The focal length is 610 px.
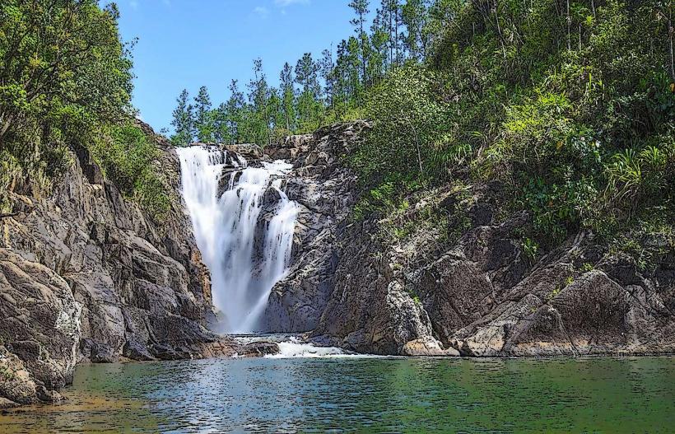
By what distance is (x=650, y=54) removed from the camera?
1006 inches

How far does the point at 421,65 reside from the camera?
48.0m

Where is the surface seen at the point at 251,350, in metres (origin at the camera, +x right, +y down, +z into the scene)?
(-3.85, 5.97, 27.20)

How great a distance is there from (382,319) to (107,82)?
1484cm

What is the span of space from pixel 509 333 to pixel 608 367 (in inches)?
209

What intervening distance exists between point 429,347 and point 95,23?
62.2 ft

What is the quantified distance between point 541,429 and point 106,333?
18.7 metres

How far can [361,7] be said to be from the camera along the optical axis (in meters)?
74.4

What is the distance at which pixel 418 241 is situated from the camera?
28.7 metres

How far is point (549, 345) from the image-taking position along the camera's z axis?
20.9 metres

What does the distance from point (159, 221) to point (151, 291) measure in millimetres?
11391

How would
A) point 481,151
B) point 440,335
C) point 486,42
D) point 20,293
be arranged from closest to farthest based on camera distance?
point 20,293 → point 440,335 → point 481,151 → point 486,42

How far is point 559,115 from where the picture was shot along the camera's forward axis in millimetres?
27031

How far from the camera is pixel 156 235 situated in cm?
3478

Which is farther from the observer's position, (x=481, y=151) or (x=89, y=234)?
(x=481, y=151)

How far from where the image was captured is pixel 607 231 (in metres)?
22.4

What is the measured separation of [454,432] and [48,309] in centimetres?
844

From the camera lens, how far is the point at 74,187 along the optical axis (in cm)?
2711

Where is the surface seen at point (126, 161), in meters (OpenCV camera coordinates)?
(-12.07, -3.20, 34.75)

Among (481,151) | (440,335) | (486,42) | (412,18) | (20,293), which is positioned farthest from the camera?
(412,18)

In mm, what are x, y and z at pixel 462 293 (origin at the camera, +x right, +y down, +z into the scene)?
(5068, 3111, 24703)

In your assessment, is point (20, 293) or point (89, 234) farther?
point (89, 234)

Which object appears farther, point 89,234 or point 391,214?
point 391,214
